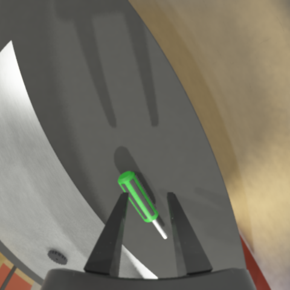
How far away from the fingertips is the gear?
approximately 0.285 m
gripper axis vs the screwdriver: inside 0.042 m?
yes
how far do the fingers have to go forward to get to the screwdriver
approximately 0.019 m
